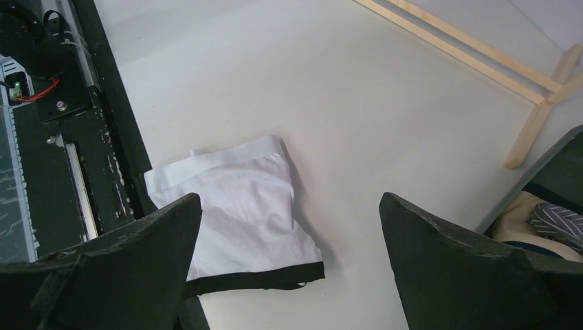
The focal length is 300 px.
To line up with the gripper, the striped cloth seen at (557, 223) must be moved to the left in this image.
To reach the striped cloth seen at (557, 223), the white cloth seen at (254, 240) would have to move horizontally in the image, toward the right.
